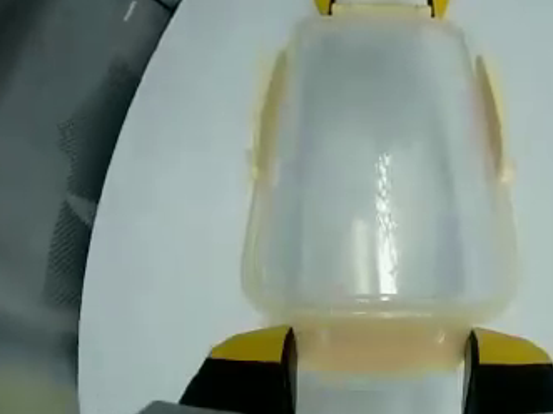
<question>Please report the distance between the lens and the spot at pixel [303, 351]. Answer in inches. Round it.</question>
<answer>5 in</answer>
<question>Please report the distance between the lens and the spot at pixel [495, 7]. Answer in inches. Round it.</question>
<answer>11 in</answer>
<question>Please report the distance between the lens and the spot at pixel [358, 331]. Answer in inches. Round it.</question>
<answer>5 in</answer>
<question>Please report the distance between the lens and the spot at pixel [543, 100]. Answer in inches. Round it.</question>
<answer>9 in</answer>
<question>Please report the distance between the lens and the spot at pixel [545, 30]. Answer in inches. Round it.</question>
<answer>10 in</answer>
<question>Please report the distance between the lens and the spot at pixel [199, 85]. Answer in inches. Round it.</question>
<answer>12 in</answer>
